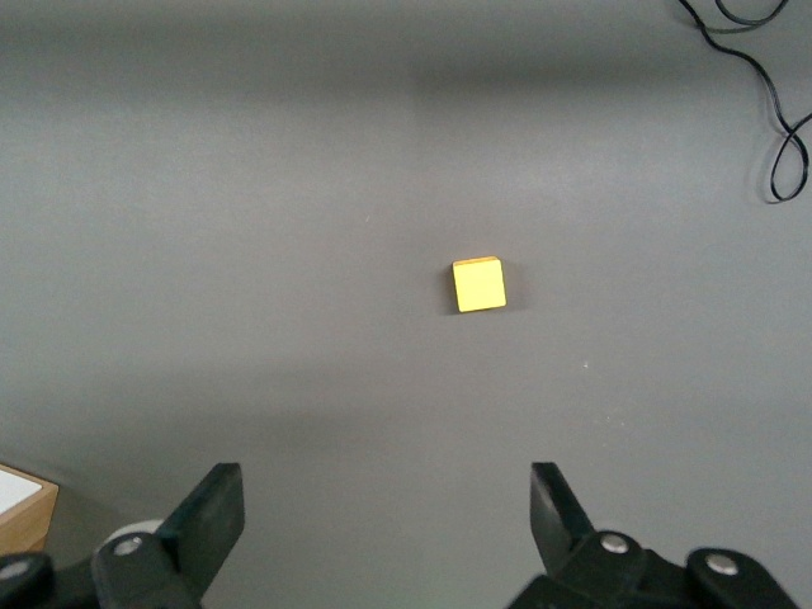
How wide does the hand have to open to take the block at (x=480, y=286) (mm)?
55 millimetres
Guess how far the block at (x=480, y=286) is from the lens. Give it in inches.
20.6 inches
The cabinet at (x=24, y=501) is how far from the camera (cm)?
60.6 centimetres
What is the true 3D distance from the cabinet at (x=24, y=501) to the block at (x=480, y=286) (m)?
0.620 metres
